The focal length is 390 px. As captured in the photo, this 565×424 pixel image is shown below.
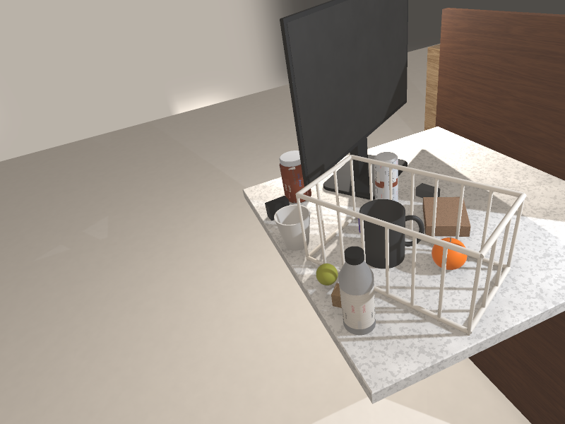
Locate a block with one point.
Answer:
(275, 205)

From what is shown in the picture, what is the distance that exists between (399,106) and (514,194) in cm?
60.3

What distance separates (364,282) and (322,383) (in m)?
1.154

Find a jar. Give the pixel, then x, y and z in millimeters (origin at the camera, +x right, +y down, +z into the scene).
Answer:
(292, 175), at (26, -92, 988)

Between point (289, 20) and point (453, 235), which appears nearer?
point (289, 20)

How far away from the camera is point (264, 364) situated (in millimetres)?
1708

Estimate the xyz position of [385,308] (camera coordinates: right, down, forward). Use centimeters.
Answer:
(18.4, 17.3, 69.9)

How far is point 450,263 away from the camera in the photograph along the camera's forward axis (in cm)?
72.1

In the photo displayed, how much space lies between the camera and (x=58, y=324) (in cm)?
212.3

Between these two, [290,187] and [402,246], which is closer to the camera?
[402,246]

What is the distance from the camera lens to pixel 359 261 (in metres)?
0.588

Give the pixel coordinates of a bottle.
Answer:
(357, 292)

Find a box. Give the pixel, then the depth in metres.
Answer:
(445,217), 0.843 metres

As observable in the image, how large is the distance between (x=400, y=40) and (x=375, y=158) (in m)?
0.408

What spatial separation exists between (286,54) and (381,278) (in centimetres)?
46.1

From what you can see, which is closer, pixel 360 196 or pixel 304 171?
pixel 304 171

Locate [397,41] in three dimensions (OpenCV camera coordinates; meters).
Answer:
(0.315, -0.465, 1.062)

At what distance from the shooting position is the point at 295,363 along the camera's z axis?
168.7cm

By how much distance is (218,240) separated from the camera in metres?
2.540

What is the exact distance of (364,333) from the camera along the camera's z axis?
65.8 centimetres

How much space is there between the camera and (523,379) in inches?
51.38
